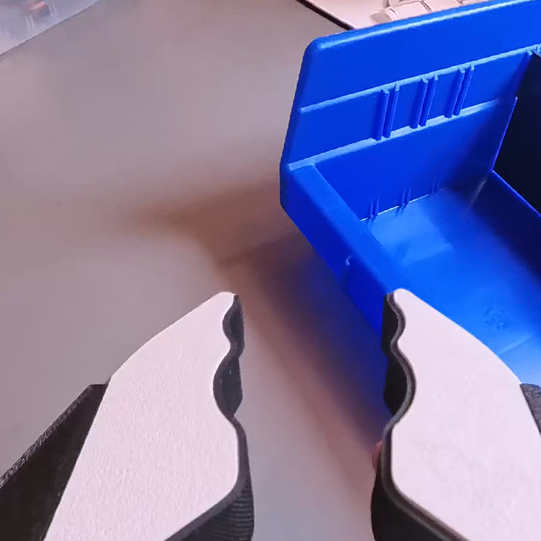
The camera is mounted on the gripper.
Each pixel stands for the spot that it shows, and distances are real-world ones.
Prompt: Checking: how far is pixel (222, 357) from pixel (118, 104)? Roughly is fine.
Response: 30 cm

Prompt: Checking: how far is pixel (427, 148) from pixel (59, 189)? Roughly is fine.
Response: 21 cm

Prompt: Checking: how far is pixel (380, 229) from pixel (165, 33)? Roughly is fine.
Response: 26 cm

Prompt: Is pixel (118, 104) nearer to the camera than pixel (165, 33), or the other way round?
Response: Pixel (118, 104)

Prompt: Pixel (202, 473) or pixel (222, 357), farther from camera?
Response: Pixel (222, 357)

